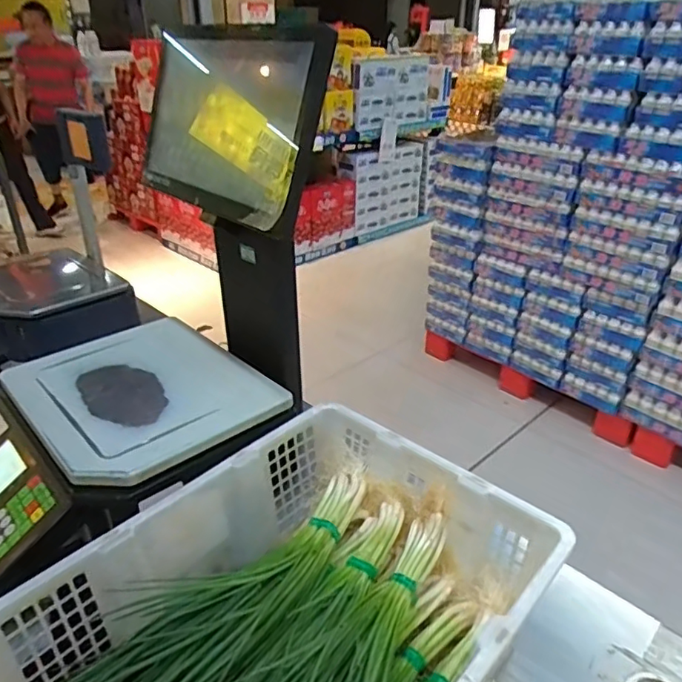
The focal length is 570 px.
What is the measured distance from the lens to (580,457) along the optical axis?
219.9 cm

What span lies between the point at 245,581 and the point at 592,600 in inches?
16.59

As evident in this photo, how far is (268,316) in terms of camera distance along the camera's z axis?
35.40 inches

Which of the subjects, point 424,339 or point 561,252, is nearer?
point 561,252

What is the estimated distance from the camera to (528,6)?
6.371ft

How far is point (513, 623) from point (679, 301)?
68.76 inches

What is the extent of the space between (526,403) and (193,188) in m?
1.992

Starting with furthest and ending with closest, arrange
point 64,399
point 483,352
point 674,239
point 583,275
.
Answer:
1. point 483,352
2. point 583,275
3. point 674,239
4. point 64,399

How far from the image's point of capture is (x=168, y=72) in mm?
885

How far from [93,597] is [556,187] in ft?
6.564

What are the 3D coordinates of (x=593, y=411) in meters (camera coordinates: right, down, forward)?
(1.001, 0.278, 2.248)

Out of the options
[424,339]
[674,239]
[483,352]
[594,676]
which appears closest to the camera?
[594,676]

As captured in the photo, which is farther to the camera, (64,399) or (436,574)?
(64,399)

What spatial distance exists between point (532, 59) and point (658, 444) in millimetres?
1465

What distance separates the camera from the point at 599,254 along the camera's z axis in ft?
6.593

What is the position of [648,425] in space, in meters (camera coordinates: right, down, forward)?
(1.137, 0.311, 2.096)

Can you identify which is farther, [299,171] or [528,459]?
[528,459]

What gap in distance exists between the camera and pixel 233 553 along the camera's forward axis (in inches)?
26.72

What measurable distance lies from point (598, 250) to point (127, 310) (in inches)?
63.84

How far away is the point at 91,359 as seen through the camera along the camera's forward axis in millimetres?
844

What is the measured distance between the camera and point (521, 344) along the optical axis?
92.98 inches

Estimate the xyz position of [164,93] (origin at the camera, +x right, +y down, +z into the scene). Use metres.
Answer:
(-0.276, -0.387, 0.888)

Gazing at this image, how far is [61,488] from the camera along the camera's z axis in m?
0.665
